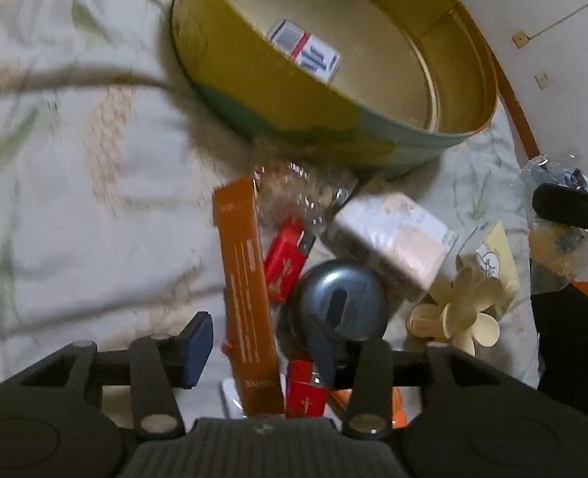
Question: What depth would a depth sensor at the camera report for pixel column 7, row 169?
Answer: Around 5.6 in.

Question: Is pixel column 446, row 359 or pixel column 461, row 211 the nearer one?
Answer: Closer: pixel column 446, row 359

Question: How much farther from the viewer is pixel column 74, row 95 than pixel column 107, row 359?
Answer: Pixel column 74, row 95 is farther by 3.4 in.

Question: Camera distance of pixel column 451, row 259?
Answer: Estimated at 11.3 in.

Question: At what distance from the camera does pixel column 314, row 401 appear?
Answer: Looks like 7.2 in.

Question: Give the 3D distance separating pixel column 7, row 169 and pixel column 446, row 359.
Answer: Just about 8.4 in.

Question: Any idea how far pixel column 461, row 211 is from pixel column 107, row 359?
Answer: Looks like 12.3 in.

